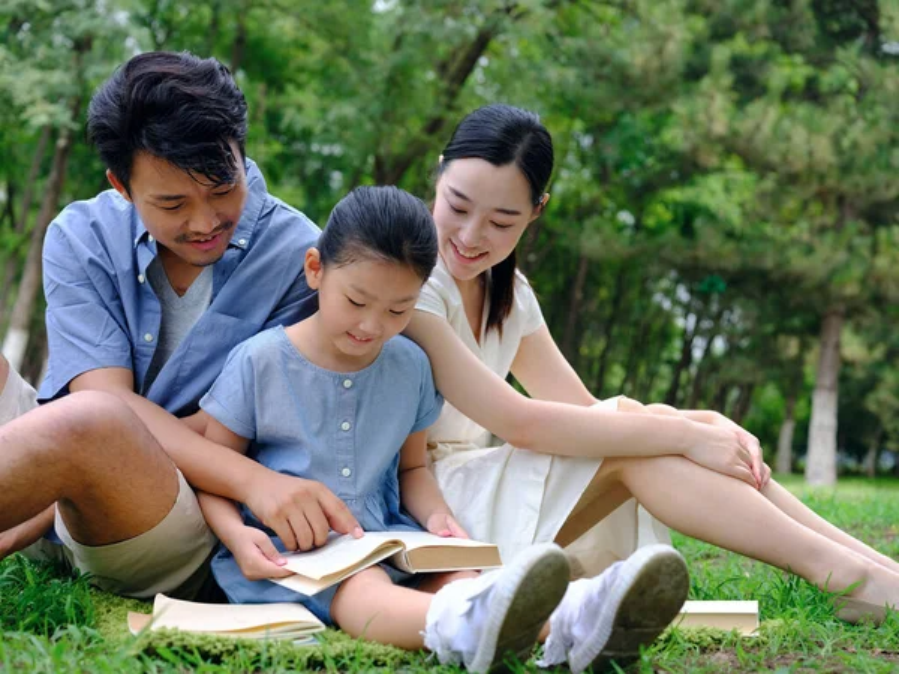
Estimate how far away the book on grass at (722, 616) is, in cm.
255.3
